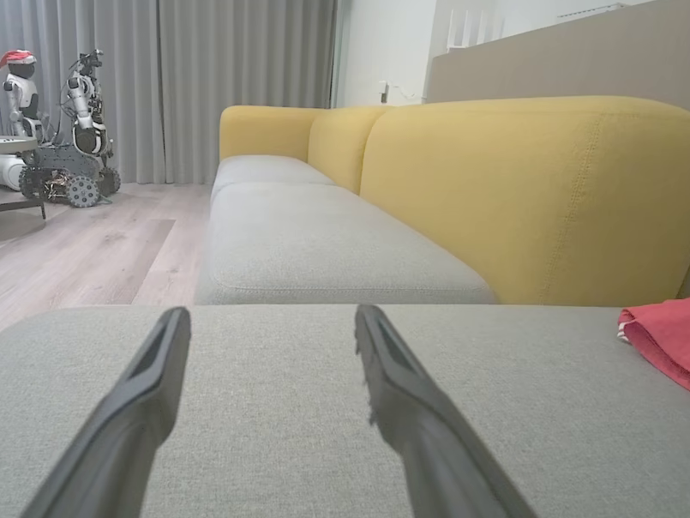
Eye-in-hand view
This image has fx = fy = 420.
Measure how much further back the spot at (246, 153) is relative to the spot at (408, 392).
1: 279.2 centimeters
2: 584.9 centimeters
1
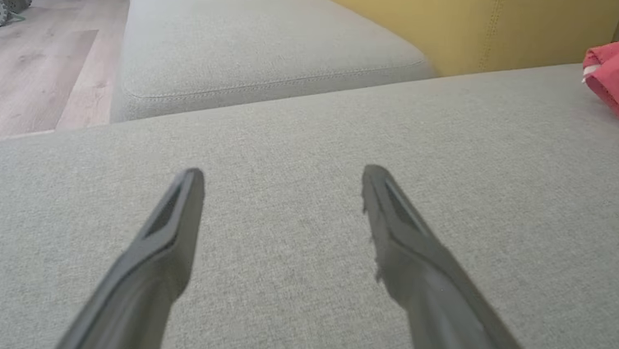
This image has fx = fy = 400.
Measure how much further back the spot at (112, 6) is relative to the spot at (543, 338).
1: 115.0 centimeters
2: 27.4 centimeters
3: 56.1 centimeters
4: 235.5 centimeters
4
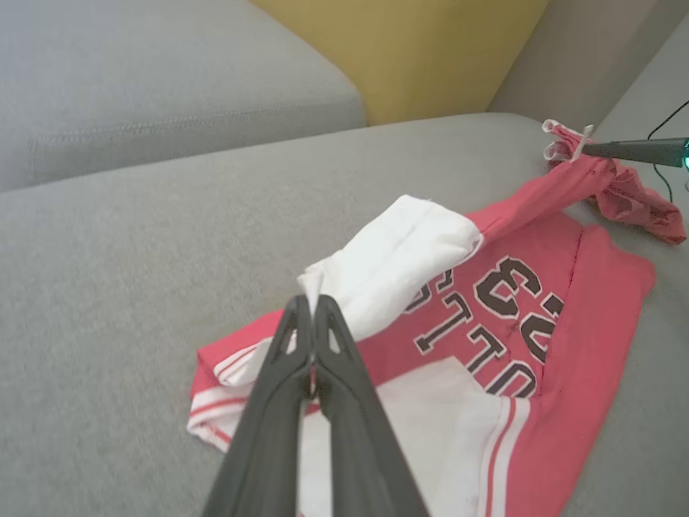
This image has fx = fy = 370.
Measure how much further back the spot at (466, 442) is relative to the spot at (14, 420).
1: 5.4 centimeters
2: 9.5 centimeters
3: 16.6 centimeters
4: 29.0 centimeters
1
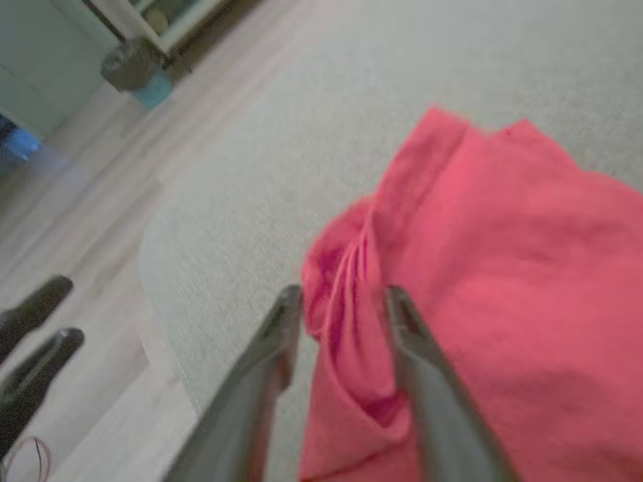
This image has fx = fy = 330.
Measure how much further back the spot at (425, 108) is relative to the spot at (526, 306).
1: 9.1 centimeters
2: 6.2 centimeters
1
